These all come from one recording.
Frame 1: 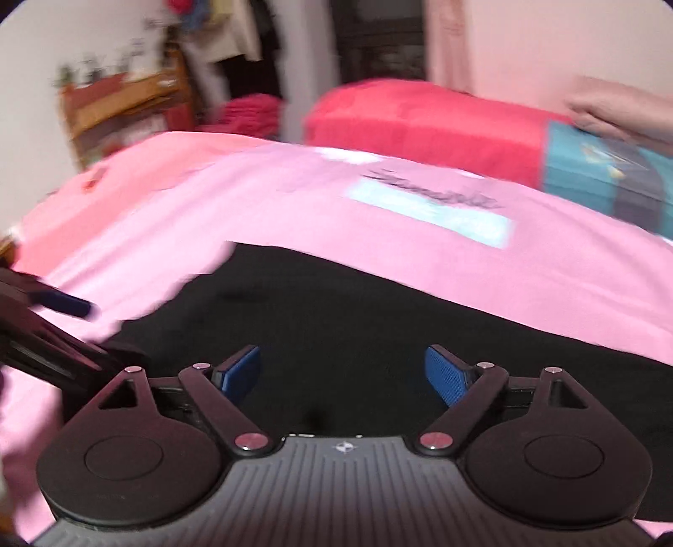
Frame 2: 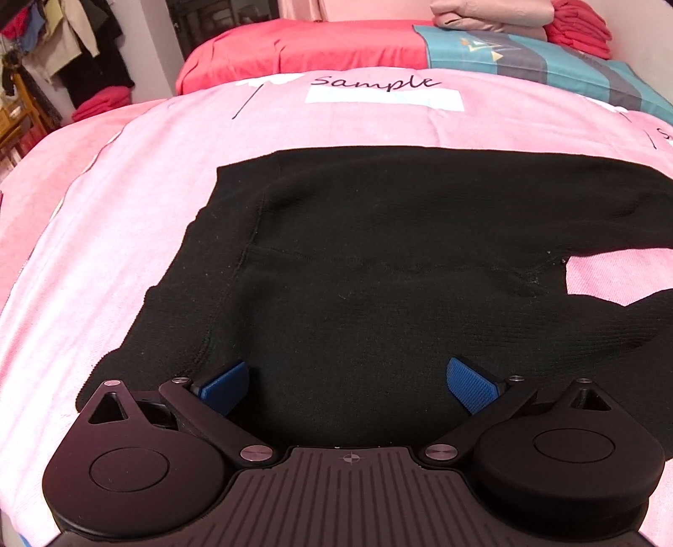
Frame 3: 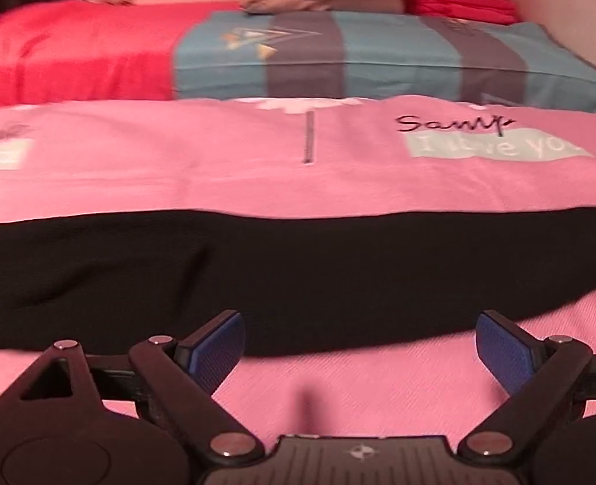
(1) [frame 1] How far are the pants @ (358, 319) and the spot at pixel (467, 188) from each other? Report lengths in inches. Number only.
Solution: 9.8
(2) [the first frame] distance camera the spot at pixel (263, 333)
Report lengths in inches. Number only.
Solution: 9.7
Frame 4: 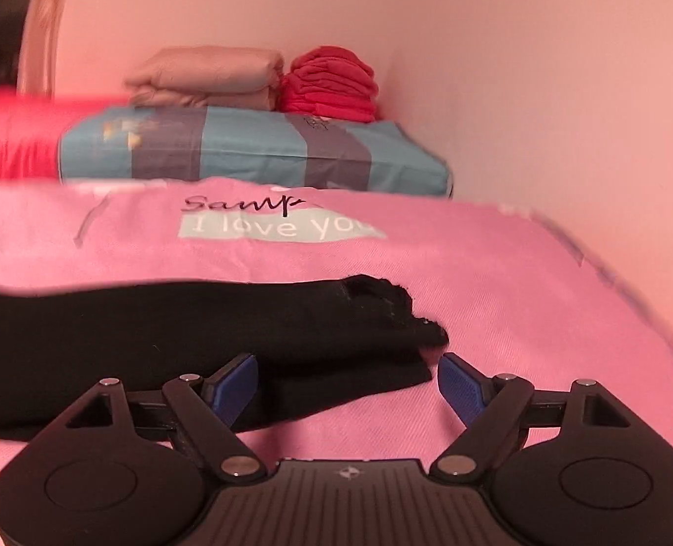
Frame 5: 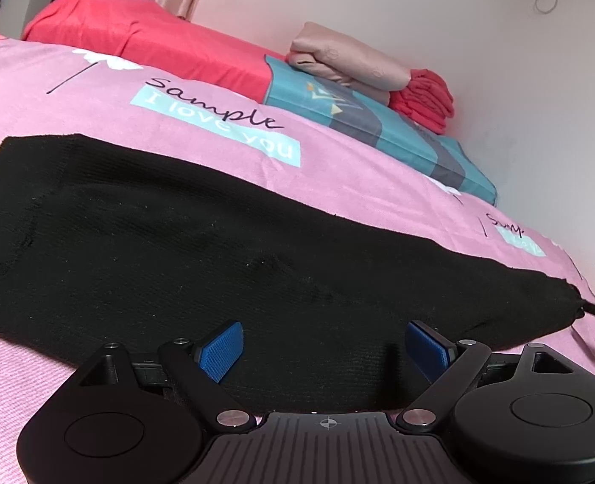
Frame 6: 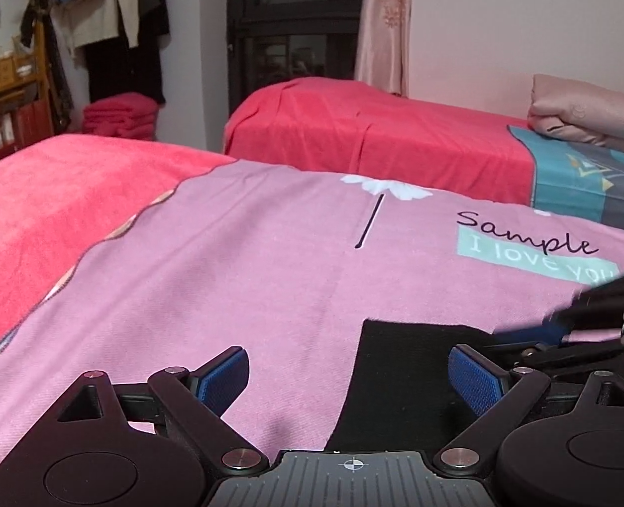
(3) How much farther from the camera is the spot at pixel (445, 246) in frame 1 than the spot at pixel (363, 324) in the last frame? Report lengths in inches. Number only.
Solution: 2.2
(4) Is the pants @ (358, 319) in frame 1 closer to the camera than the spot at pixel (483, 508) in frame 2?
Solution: Nope.
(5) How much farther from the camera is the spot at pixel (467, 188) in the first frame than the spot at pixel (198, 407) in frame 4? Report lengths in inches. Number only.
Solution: 11.8
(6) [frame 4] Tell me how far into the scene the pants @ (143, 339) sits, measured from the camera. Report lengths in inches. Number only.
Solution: 5.9
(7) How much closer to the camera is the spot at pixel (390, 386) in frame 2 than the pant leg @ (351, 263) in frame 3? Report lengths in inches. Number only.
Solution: 4.9
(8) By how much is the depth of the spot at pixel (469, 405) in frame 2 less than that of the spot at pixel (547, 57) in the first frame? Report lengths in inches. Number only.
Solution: 28.8
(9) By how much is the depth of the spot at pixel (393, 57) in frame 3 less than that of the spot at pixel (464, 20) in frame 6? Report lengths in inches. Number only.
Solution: 11.8
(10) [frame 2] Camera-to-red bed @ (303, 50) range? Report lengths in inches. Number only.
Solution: 27.0
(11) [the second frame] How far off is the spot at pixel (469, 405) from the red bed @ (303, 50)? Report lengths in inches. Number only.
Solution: 36.1
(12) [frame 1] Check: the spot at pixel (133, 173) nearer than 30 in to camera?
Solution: Yep.
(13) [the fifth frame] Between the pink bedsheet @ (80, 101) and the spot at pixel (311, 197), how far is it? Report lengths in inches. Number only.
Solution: 9.7
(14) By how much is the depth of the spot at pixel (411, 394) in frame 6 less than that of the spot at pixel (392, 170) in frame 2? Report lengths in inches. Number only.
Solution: 1.6
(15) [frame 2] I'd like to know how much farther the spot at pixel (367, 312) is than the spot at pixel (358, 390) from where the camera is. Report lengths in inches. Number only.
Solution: 1.0
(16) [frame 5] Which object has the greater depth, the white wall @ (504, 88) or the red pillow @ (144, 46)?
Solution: white wall
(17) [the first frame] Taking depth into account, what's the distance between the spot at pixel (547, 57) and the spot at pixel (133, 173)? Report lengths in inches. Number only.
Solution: 57.0
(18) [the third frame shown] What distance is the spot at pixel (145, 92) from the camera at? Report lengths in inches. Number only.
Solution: 33.1
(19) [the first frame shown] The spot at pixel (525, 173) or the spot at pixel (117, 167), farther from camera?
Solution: spot at pixel (525, 173)
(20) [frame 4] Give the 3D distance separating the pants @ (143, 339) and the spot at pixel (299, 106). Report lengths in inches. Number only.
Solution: 45.3
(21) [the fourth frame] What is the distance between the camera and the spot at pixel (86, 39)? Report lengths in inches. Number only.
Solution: 37.4
